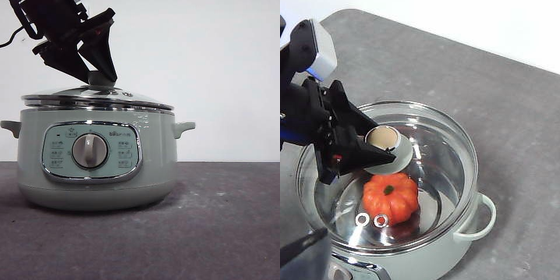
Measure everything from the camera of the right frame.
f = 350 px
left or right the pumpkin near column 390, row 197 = left
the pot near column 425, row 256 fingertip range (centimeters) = 30.7
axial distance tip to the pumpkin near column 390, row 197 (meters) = 0.322
